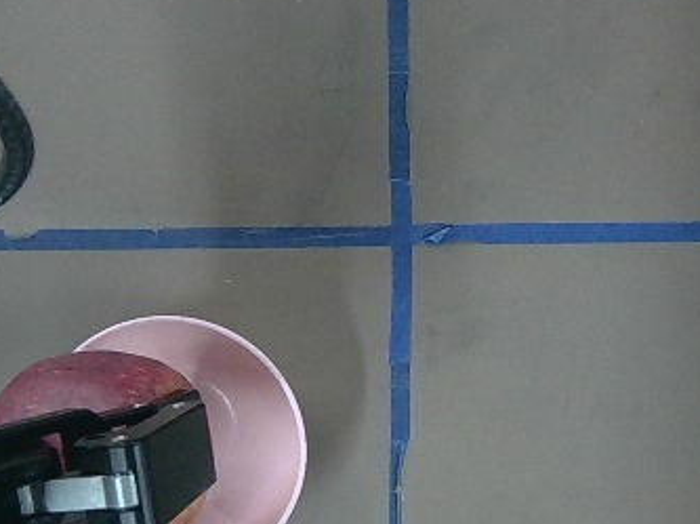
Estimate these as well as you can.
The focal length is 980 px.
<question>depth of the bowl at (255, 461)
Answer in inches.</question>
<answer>approximately 18.6 in</answer>
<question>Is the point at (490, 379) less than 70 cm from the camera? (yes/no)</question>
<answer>yes</answer>
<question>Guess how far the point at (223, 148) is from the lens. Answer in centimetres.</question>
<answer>approximately 47.4 cm</answer>
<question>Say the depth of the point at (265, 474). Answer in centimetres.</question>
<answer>approximately 46.4 cm</answer>
